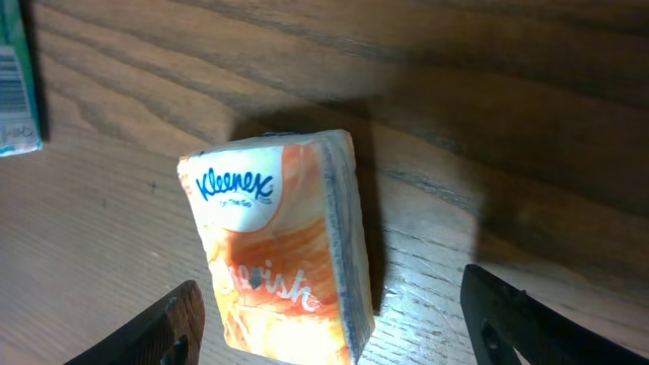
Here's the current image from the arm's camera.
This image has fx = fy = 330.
How far the fingers are from the orange Kleenex pack at x=271, y=187? Measure in centimetres. A rough figure will do.

4

